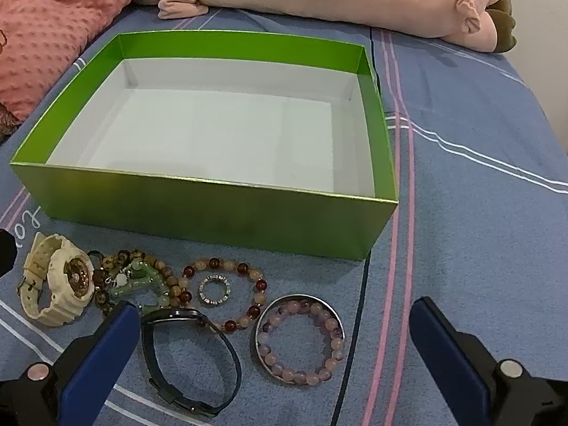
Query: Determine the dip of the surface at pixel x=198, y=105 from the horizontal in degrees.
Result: 1°
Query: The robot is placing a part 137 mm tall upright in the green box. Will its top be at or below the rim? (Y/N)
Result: N
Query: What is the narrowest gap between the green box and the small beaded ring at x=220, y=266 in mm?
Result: 10 mm
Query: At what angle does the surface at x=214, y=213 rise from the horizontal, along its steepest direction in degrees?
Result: 89°
